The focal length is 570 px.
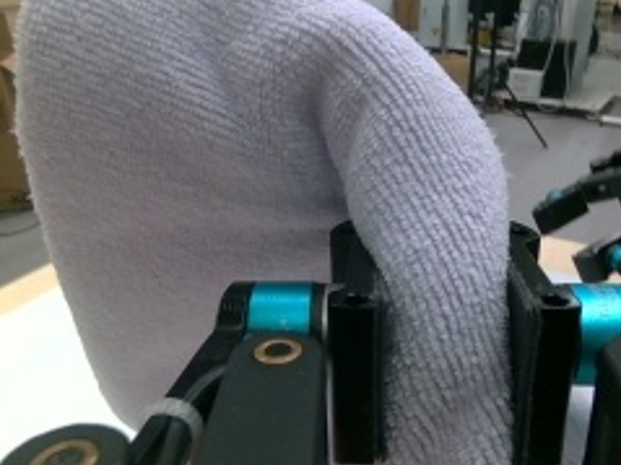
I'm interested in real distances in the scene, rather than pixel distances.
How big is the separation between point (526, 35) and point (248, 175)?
11.578ft

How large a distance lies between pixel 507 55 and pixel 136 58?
3472 millimetres

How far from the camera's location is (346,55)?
0.290 feet

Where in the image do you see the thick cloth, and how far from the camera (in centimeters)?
(240, 120), 9.6 centimeters

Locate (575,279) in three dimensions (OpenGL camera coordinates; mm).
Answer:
(231, -41, -468)

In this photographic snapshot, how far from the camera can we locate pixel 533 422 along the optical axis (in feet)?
0.250

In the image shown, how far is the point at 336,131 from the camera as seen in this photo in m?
0.092

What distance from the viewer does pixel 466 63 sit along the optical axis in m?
2.837

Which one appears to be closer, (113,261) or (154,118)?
(154,118)

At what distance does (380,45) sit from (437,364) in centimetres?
5.0

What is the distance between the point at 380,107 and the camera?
0.087m

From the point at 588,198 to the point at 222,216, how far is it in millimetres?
362

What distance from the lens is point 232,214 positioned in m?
0.109

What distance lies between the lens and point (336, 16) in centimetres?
8.9

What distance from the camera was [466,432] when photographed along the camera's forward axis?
0.079 meters

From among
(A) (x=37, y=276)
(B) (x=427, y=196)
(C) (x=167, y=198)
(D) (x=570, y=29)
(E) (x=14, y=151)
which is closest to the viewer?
(B) (x=427, y=196)

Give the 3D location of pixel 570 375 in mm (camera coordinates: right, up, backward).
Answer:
(36, -20, -74)

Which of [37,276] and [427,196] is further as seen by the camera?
[37,276]
